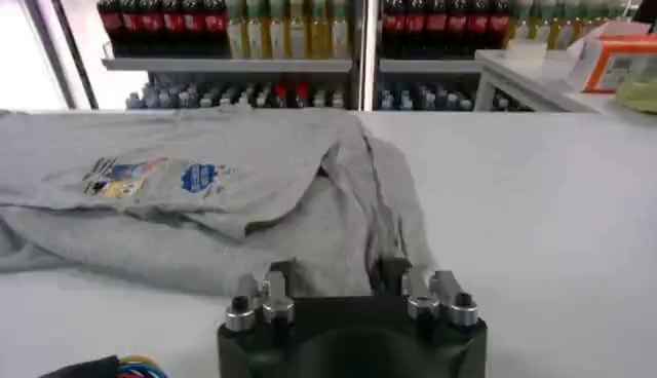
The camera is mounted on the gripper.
Now determine: the spot at <236, 75> or the spot at <176, 133>, which is farther from the camera? Format: JSON
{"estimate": "spot at <236, 75>"}
Straight-line distance, the spot at <236, 75> to the spot at <26, 53> in centimetres? Format: JSON
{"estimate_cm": 134.7}
is the spot at <470, 136> more distant from the lens than the spot at <309, 57>
Format: JSON
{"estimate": false}
Estimate the real-world distance between the spot at <42, 190> and the spot at <423, 121>. (in centimetres) Format: JSON
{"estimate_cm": 45.6}
More than 45 centimetres between the camera and the spot at <42, 190>? Format: JSON
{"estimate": false}
Which has the larger distance to the camera, the spot at <423, 121> or the spot at <26, 53>? Format: JSON
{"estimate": "spot at <26, 53>"}
What's the length of the vector from the spot at <309, 57> to the spot at <470, 136> in centimetres? Format: JSON
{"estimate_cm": 89.6}
